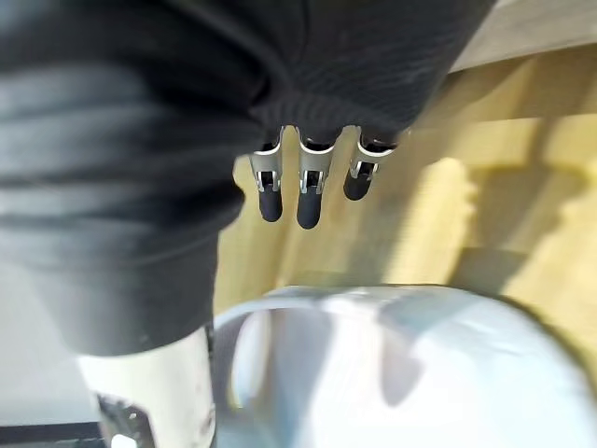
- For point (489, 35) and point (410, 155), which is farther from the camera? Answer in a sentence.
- As for point (489, 35) and point (410, 155), the farther away is point (410, 155).
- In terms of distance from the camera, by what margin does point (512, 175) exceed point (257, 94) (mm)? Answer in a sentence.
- Taking point (257, 94) as the reference, point (512, 175) is farther away by 75mm.
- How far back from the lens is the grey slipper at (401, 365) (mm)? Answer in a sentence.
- The distance between the lens and the grey slipper at (401, 365) is 137mm.
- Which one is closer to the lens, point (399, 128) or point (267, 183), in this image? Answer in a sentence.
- In the comparison between point (399, 128) and point (267, 183), the closer to the camera is point (399, 128).
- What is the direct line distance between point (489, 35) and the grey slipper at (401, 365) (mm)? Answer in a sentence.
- The segment joining point (489, 35) and the grey slipper at (401, 365) has a length of 146mm.
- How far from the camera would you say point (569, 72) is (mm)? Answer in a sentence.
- Along the camera's viewing axis, point (569, 72) is 105mm out.
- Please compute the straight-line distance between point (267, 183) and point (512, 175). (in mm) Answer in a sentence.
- Point (267, 183) and point (512, 175) sit about 112mm from each other.
